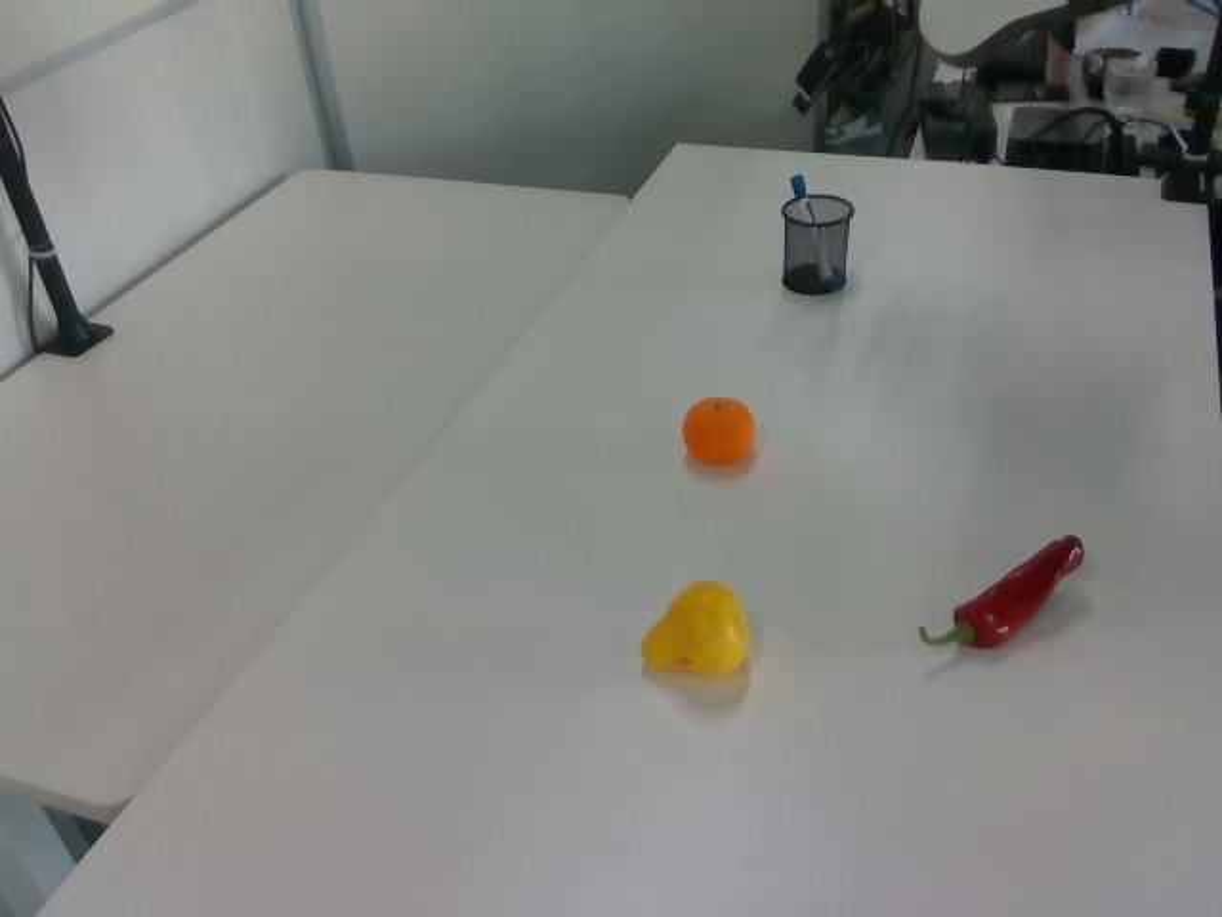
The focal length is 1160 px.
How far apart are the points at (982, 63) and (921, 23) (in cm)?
6.6
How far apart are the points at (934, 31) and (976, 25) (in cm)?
4.0
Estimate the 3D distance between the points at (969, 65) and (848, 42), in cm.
20.5
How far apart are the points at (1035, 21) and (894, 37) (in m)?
0.23
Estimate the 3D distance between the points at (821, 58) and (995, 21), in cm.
25.0
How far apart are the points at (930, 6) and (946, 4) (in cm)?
1.6
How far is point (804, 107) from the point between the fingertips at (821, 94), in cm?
4.3
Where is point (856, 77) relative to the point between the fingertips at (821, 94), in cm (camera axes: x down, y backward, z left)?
-1.9, 0.2, -3.9
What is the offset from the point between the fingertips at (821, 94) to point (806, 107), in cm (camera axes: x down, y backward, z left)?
2.4, 2.9, 2.2
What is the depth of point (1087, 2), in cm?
95.6
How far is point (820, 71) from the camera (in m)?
1.24
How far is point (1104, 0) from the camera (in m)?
0.95
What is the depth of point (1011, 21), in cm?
100.1
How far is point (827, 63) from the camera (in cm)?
122.3
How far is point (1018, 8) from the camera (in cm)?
99.0
